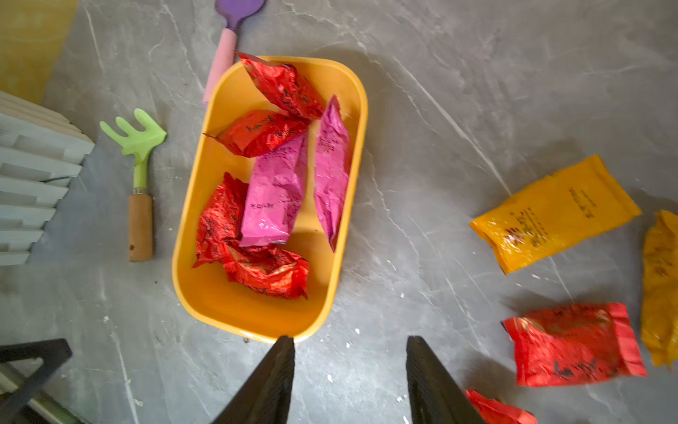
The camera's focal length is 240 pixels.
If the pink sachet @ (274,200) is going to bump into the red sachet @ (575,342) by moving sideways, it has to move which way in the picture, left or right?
right
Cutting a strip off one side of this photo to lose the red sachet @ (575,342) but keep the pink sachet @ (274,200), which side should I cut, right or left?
right
